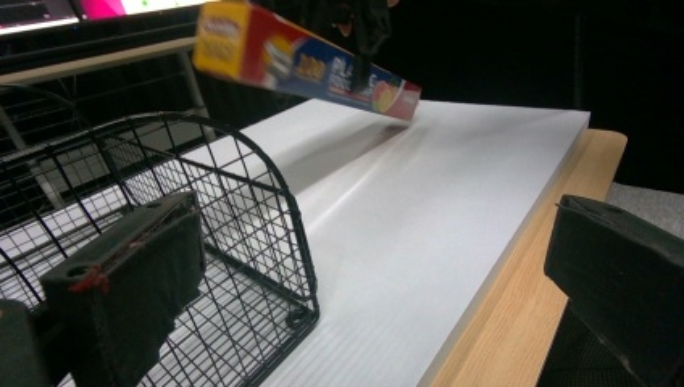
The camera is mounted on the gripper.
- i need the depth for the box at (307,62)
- I'd estimate 12.2 inches.
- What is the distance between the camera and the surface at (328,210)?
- 14.4 inches.
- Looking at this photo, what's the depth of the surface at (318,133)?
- It's 22.5 inches away.
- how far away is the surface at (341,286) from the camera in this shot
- 10.6 inches or so.
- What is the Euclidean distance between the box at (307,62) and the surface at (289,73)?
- Just about 0.9 inches.
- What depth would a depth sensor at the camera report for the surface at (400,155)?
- Somewhere near 18.0 inches.
